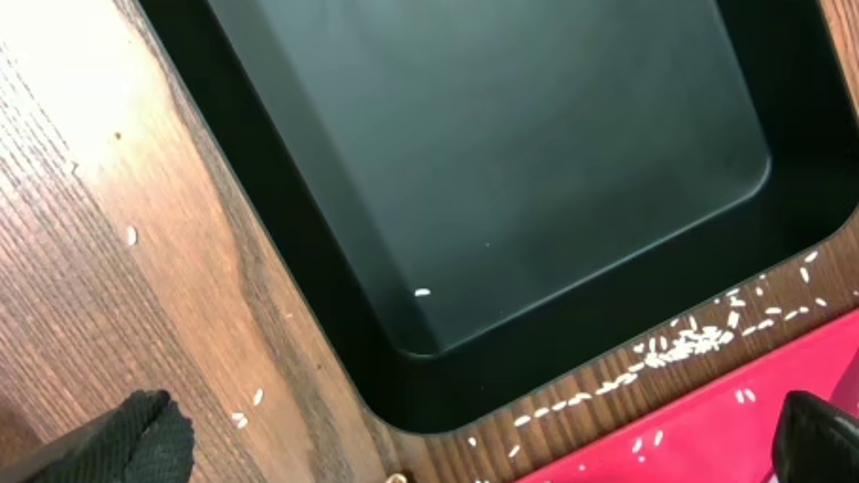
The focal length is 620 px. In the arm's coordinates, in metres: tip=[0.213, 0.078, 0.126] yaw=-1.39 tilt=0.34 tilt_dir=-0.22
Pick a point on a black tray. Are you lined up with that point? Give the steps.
Black tray: at (505, 57)
Spot straight below the gripper: (428, 246)
Gap right in the picture ~ 0.028 m
Gap up in the picture ~ 0.070 m
Picture right, in the arm's axes = (cos(yaw), sin(yaw)) = (cos(-1.39), sin(-1.39)) = (0.180, -0.984)
Picture up, in the arm's axes = (-sin(yaw), cos(yaw)) = (0.984, 0.180)
Move = gap right * picture right + gap up * picture up = 0.028 * (0.180, -0.984) + 0.070 * (0.984, 0.180) = (0.074, -0.015) m
Goal = tip + move = (0.213, 0.078) + (0.074, -0.015) = (0.287, 0.063) m
Length of the move = sqrt(0.074**2 + (-0.015)**2) = 0.076 m
Lined up (within 0.02 m)? 0.076 >= 0.02, so no
